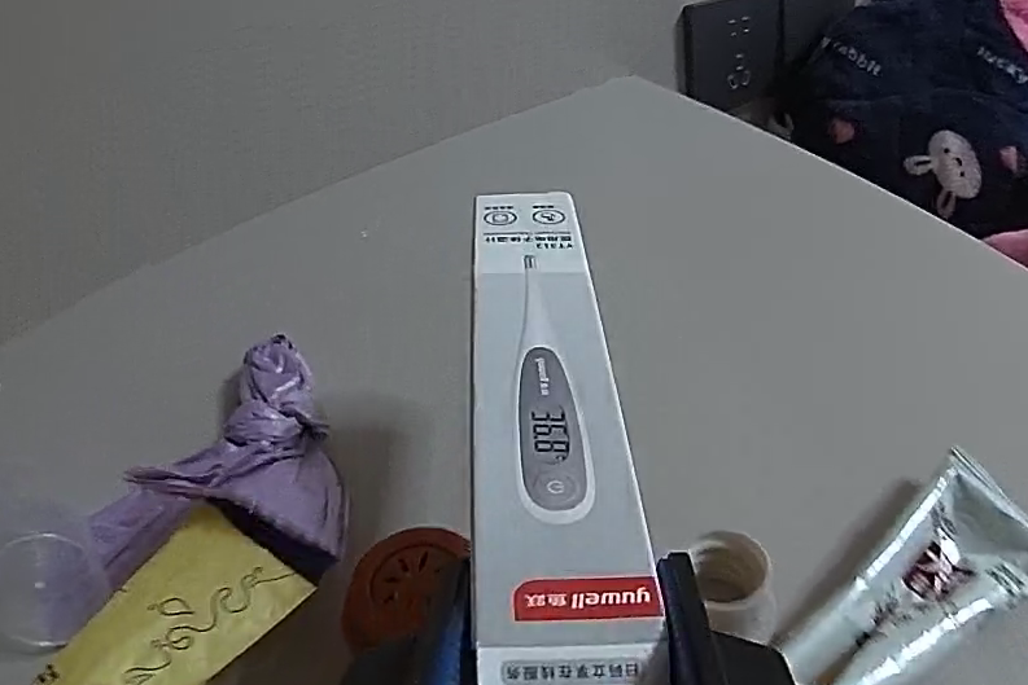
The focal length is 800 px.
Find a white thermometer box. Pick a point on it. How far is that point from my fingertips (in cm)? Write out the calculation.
Where the fingertips would meet: at (575, 602), depth ≈ 12.9 cm
White thermometer box: at (567, 614), depth ≈ 10.5 cm
Forward = object depth - fingertip depth = 10.5 - 12.9 = -2.4 cm
Right of the fingertips ≈ -0.1 cm
Down from the fingertips ≈ -0.5 cm
Distance = √(forward² + right² + down²) = √((-2.4)² + (-0.1)² + (-0.5)²) = 2.5 cm
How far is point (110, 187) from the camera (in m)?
0.342
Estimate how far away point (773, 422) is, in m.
0.258
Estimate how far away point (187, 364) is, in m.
0.315
